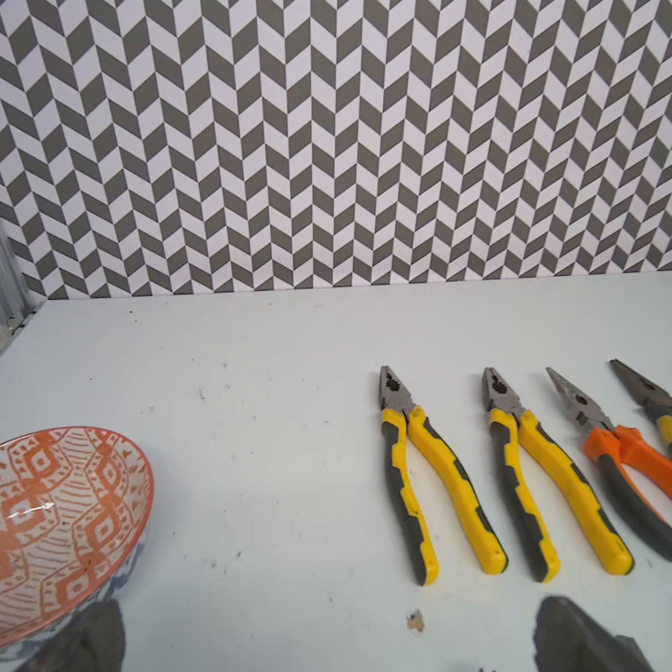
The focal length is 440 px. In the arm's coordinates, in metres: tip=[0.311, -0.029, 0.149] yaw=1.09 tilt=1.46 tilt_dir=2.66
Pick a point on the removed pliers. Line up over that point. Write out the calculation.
Removed pliers: pixel (515, 427)
Where the gripper would land: below the picture
Error right in the picture: about 0.150 m
Error up in the picture: about 0.189 m
Picture right, in the arm's axes = (cos(yaw), sin(yaw)) = (cos(1.09), sin(1.09)) = (0.462, 0.887)
Picture up, in the arm's axes = (-sin(yaw), cos(yaw)) = (-0.887, 0.462)
Move = error right * picture right + error up * picture up = 0.150 * (0.462, 0.887) + 0.189 * (-0.887, 0.462) = (-0.098, 0.220) m
New position = tip + move = (0.311, -0.029) + (-0.098, 0.220) = (0.213, 0.191) m
Length of the move = sqrt((-0.098)^2 + 0.220^2) = 0.241 m
Lined up before moving (within 0.02 m)? 0.241 >= 0.02, so no
